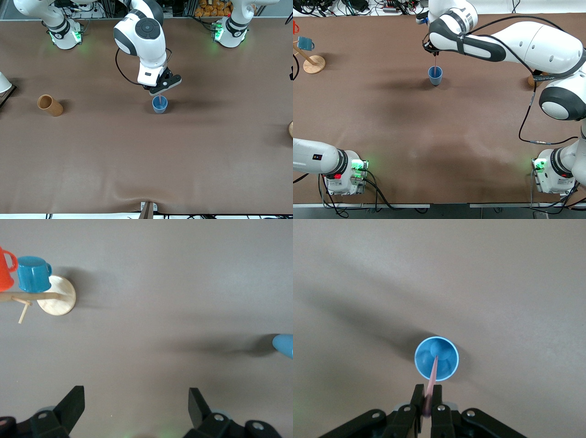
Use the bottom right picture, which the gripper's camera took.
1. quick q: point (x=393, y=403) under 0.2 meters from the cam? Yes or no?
no
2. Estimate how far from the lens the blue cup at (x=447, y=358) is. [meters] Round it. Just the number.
0.40
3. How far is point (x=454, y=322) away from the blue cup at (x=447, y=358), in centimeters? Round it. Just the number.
8
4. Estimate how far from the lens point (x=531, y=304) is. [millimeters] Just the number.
388
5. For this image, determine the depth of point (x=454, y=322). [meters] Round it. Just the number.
0.40
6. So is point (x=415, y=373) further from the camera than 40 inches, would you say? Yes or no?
no
